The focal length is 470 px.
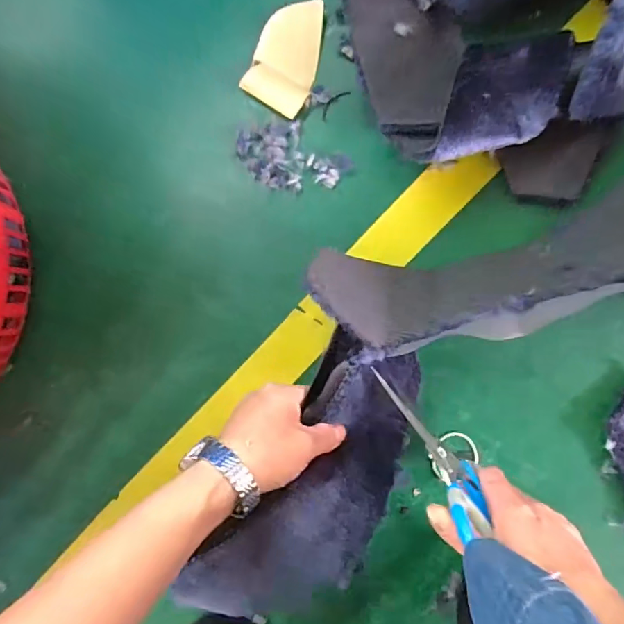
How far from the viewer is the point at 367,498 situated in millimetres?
337

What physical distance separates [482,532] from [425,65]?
368mm

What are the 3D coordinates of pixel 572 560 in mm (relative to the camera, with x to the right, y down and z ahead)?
(169, 160, 285)

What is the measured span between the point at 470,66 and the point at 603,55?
0.289 ft

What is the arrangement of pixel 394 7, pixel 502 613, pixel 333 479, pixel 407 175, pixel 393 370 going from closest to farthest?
pixel 502 613, pixel 333 479, pixel 393 370, pixel 394 7, pixel 407 175

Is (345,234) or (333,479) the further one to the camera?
(345,234)

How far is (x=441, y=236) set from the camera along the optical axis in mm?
422

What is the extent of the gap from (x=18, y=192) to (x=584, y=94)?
575 mm

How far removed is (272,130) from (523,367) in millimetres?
312

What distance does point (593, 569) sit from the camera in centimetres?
28.6

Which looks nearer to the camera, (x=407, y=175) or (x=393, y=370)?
(x=393, y=370)

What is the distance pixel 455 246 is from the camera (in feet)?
1.36

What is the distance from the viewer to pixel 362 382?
1.143ft

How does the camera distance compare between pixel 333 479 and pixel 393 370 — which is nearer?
pixel 333 479

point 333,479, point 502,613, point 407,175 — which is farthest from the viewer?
point 407,175

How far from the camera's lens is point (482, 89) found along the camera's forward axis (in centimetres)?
34.5

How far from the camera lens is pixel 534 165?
0.40 metres

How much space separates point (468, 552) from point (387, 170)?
33.7 centimetres

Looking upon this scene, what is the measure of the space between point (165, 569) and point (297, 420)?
11.7 centimetres

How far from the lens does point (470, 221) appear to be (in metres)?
0.42

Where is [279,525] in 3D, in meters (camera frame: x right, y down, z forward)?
(-0.023, 0.154, 0.331)

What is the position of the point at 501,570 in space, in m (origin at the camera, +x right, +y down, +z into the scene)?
(0.106, 0.145, 0.249)

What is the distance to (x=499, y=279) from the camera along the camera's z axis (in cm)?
37.7
